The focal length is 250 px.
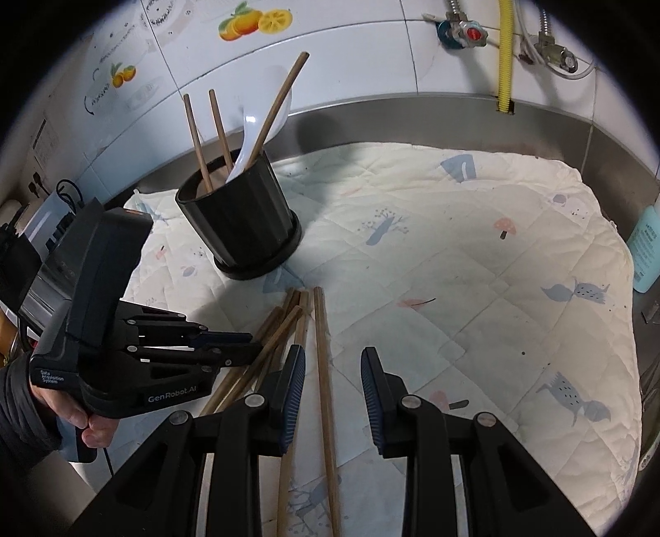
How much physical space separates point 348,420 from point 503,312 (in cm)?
15.1

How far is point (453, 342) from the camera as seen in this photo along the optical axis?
6.91 inches

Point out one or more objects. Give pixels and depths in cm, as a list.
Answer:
- white spoon (246, 144): 22.2 cm
- black holder (239, 222): 21.8 cm

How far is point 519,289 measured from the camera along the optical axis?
181 millimetres

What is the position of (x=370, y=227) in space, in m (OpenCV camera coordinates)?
(0.043, -0.062, 0.268)

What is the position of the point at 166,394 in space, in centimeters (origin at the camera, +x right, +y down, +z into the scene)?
(-8.9, 5.9, 10.6)

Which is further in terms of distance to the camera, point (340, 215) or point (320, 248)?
point (340, 215)

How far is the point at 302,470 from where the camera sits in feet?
0.473

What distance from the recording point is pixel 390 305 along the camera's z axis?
0.209 metres

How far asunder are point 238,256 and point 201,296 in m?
0.076

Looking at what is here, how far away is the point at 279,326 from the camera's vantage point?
8.50 inches

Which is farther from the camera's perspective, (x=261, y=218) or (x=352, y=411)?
(x=261, y=218)

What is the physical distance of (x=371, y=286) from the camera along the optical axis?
22.5 cm

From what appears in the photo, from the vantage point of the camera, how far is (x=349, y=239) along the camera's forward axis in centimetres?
26.7

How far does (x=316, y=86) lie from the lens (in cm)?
25.8

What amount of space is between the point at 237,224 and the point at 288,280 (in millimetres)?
75

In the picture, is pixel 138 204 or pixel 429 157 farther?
pixel 138 204

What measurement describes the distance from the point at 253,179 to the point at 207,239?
78mm
